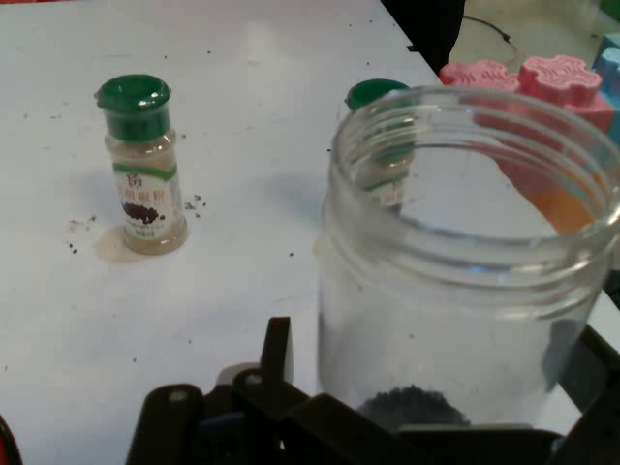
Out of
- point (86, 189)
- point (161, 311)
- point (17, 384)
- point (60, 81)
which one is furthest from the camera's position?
point (60, 81)

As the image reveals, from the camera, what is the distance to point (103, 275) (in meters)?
0.349

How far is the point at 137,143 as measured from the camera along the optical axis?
1.031 feet

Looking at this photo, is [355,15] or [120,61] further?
[355,15]

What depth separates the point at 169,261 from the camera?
35.9 centimetres

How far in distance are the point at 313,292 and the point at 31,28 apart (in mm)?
490

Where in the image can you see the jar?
(466,241)

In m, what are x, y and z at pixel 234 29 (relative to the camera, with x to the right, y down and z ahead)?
(-0.081, -0.221, 0.637)

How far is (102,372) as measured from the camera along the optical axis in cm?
29.6

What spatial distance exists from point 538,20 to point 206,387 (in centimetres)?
234.6

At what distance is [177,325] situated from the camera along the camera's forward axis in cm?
31.9

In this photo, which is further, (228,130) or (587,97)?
(587,97)

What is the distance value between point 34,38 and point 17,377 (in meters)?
0.444

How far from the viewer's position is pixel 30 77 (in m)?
0.546

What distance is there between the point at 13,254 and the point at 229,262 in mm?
132

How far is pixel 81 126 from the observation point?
18.85 inches

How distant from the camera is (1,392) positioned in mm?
287

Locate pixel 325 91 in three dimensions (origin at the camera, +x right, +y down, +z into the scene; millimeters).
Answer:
(14, -128, 530)
